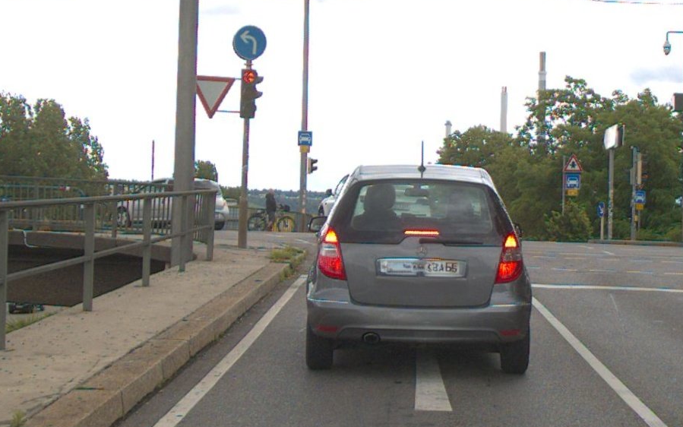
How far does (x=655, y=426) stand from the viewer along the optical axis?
749cm

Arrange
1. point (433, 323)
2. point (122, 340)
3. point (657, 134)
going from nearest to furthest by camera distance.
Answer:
point (433, 323) → point (122, 340) → point (657, 134)

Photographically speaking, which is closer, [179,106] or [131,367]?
[131,367]

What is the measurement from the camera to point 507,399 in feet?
27.6

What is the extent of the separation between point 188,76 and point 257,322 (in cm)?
715

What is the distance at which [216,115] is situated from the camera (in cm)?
2235

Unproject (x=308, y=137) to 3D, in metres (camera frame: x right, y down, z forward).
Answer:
(-1.34, -2.97, 50.72)

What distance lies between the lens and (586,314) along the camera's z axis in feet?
45.8

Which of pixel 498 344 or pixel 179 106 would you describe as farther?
pixel 179 106

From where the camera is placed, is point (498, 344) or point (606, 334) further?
point (606, 334)

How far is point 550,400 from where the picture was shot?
8400 mm

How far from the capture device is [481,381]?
30.0ft

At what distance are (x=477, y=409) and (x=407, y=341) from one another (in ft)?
3.41

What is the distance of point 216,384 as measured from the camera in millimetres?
8938

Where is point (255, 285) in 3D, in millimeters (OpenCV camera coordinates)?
(-992, 793, 14466)

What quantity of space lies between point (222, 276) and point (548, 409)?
319 inches

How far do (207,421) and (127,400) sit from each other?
52 centimetres

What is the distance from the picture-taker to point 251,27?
22487 mm

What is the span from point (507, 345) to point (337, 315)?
1.36 metres

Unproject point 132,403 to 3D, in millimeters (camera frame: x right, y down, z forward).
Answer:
(-1249, 1090, 7561)

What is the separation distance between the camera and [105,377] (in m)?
7.85

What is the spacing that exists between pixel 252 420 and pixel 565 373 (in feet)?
9.81

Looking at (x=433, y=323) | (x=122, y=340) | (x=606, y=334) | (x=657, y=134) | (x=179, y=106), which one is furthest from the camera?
(x=657, y=134)
